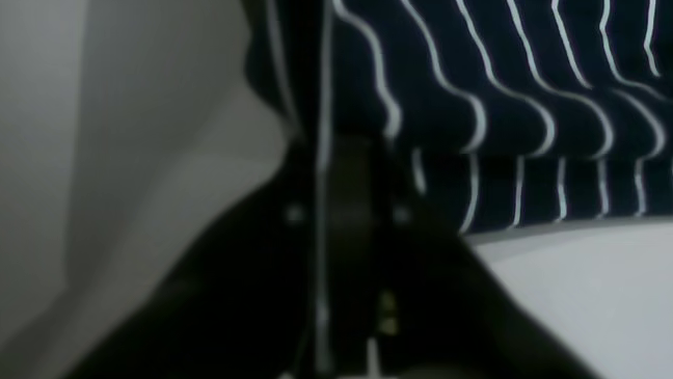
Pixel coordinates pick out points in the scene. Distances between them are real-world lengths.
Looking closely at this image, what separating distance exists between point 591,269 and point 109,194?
0.626 ft

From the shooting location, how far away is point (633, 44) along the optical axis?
21.4cm

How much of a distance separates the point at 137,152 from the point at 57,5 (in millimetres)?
56

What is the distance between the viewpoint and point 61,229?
19.6 centimetres

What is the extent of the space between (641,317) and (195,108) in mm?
202

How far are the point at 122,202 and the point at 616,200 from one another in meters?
0.19

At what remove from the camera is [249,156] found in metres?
0.21

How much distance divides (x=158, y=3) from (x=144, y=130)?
45mm

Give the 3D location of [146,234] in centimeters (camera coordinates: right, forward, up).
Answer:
(-6.8, 20.2, -1.6)

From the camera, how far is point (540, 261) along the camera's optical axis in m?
0.23

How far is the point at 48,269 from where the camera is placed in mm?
195

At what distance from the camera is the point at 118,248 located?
0.657ft

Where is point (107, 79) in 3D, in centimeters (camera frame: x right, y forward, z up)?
(-8.0, 19.9, 3.9)

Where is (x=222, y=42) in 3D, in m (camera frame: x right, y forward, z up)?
(-0.041, 0.206, 0.053)

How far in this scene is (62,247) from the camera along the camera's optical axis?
196 mm

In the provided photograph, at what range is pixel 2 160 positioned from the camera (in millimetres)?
191

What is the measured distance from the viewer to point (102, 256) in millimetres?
199
